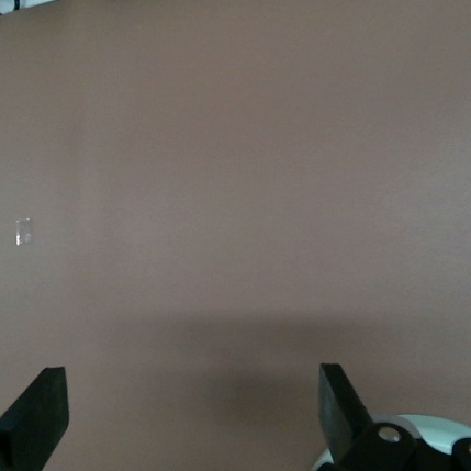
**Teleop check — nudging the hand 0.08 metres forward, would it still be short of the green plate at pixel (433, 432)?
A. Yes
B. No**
A.

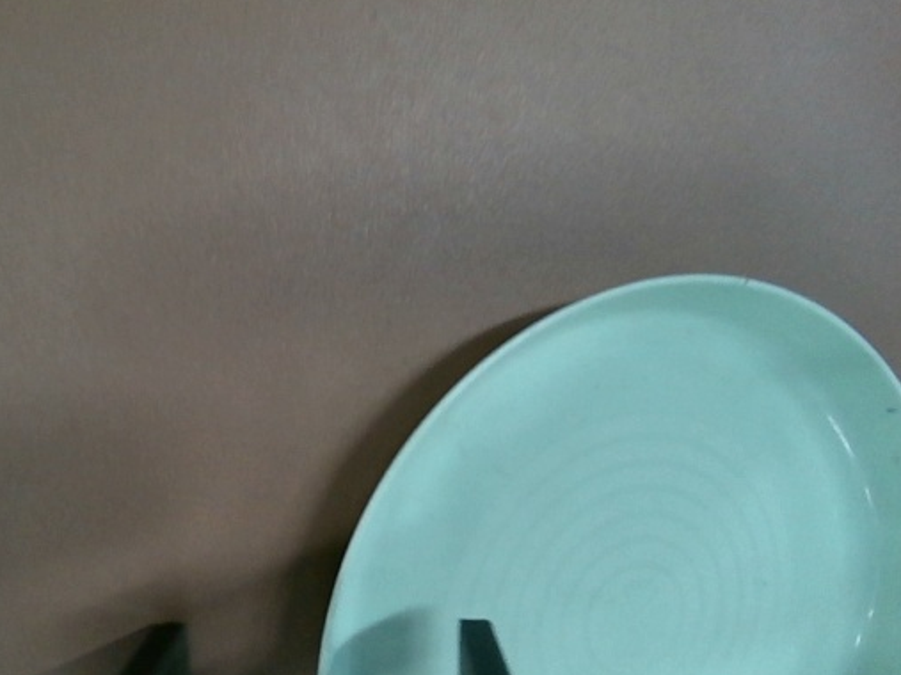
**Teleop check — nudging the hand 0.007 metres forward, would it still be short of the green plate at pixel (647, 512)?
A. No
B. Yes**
B.

